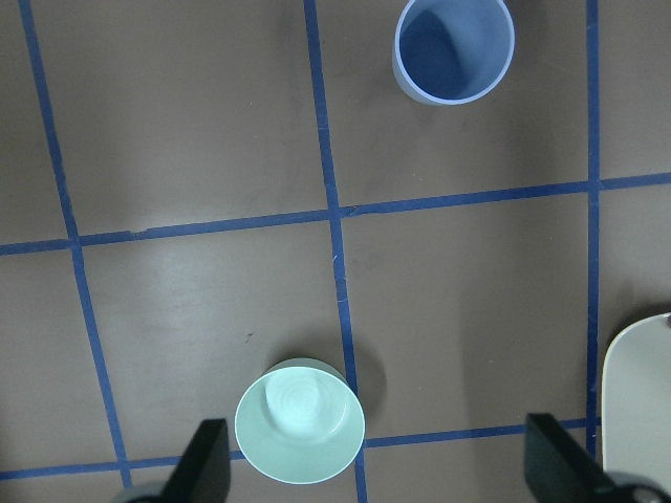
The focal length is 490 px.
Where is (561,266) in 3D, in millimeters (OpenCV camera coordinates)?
(209, 14, 455)

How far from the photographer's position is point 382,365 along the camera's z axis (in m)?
0.478

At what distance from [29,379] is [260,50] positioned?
39.2 centimetres

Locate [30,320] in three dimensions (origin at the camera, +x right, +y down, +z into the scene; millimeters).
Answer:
(-298, 67, 472)

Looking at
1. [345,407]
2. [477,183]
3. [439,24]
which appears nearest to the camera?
[439,24]

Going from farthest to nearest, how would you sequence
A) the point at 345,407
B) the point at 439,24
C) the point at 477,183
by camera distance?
1. the point at 345,407
2. the point at 477,183
3. the point at 439,24

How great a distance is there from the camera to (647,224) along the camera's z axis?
44.5 cm

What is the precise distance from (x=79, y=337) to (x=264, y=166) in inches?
9.83

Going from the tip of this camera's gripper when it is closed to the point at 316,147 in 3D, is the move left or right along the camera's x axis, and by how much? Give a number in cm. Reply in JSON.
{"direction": "left", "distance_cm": 3.1}

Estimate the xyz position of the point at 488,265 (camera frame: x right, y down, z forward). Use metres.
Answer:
(0.140, 0.013, 0.455)

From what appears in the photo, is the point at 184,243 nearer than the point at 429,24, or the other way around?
the point at 429,24

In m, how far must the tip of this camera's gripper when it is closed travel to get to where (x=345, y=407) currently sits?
0.334

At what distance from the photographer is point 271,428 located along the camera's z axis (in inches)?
19.09

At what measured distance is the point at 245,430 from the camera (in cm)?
45.4

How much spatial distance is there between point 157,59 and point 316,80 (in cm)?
13.7

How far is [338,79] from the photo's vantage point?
1.381 feet

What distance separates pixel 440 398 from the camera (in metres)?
0.485

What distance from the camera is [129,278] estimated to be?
462 millimetres

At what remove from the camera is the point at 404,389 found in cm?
48.3

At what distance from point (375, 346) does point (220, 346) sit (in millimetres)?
151

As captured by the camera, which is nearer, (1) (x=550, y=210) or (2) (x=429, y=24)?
(2) (x=429, y=24)

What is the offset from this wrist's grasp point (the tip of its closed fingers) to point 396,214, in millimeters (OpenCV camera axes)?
(42, -92, 286)

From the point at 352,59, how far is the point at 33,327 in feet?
1.296

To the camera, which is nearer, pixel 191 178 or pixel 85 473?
pixel 191 178

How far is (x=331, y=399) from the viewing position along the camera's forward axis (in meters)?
0.483

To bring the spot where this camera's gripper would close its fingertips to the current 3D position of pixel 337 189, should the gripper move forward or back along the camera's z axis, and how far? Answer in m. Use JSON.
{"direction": "forward", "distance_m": 0.281}

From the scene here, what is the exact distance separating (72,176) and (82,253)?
2.80 inches
